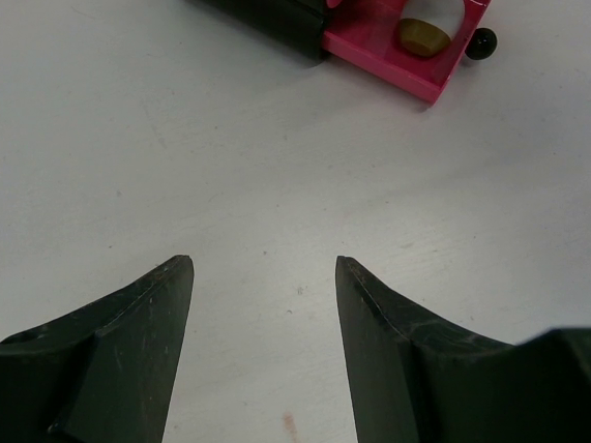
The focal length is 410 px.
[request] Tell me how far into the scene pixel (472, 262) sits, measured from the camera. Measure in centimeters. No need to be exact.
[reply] 36 cm
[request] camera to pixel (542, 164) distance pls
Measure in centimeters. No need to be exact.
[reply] 39 cm
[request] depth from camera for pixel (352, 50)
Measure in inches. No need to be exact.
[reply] 16 in
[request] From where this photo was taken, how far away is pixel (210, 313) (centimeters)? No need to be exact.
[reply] 34 cm
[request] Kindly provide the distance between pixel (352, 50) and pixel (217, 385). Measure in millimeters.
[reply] 331 mm
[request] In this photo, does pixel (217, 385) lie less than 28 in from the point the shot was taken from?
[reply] yes
